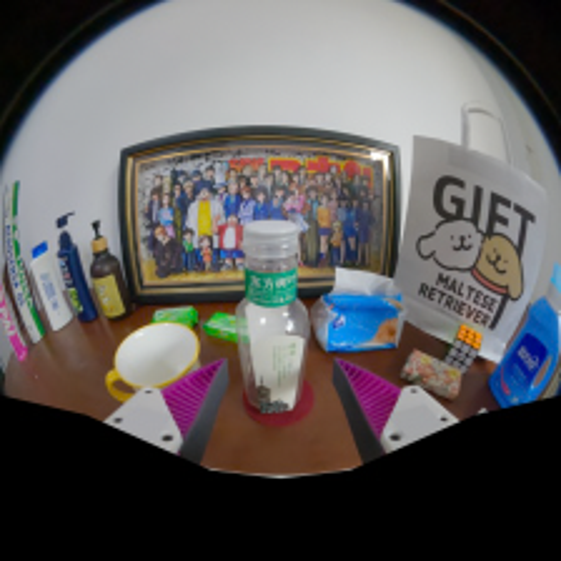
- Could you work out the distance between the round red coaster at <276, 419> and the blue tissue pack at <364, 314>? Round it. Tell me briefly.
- That's roughly 19 cm.
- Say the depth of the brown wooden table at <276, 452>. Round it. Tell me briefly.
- Somewhere near 17 cm.
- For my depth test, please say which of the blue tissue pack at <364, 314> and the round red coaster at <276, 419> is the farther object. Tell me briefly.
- It's the blue tissue pack.
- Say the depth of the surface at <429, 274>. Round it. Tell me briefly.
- Approximately 32 cm.
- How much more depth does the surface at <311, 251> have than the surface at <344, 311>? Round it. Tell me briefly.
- By about 13 cm.
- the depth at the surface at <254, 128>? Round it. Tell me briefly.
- Close to 33 cm.
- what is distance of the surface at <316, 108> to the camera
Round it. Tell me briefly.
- I'd say 37 cm.
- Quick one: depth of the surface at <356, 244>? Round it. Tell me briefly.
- The camera is 44 cm from the surface at <356, 244>.
